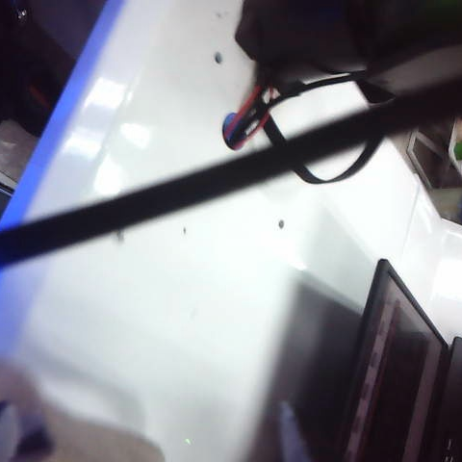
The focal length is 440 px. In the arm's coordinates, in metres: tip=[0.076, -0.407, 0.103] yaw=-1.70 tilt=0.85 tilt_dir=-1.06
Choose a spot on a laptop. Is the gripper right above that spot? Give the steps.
Laptop: pixel (411, 385)
Where the gripper would land: (4, 327)
Gap right in the picture ≈ 0.300 m
Gap up in the picture ≈ -0.086 m
Picture right, in the arm's axes = (cos(yaw), sin(yaw)) = (cos(-1.70), sin(-1.70)) = (-0.129, -0.992)
Picture up, in the arm's axes = (-sin(yaw), cos(yaw)) = (0.992, -0.129)
Move = gap right × picture right + gap up × picture up = 0.300 × (-0.129, -0.992) + (-0.086) × (0.992, -0.129) = (-0.124, -0.287) m
New position = tip + move = (0.076, -0.407) + (-0.124, -0.287) = (-0.048, -0.694) m
Distance to move = √((-0.124)² + (-0.287)²) = 0.313 m
Lined up (within 0.02 m)? 0.313 ≥ 0.02, so no
